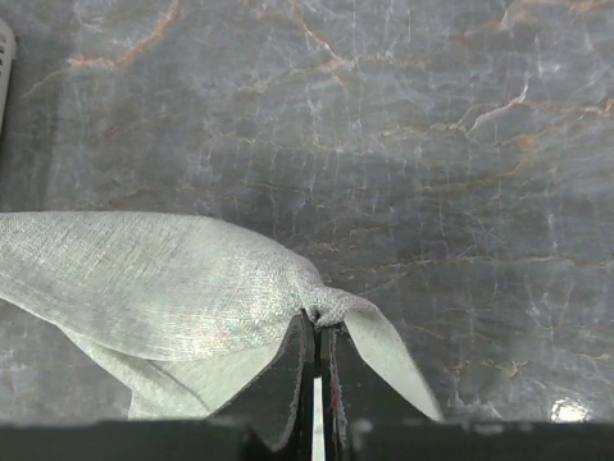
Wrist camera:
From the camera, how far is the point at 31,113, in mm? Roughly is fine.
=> 469 millimetres.
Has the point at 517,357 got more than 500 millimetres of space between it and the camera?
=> No.
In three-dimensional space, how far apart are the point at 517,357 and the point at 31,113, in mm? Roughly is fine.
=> 455 millimetres.
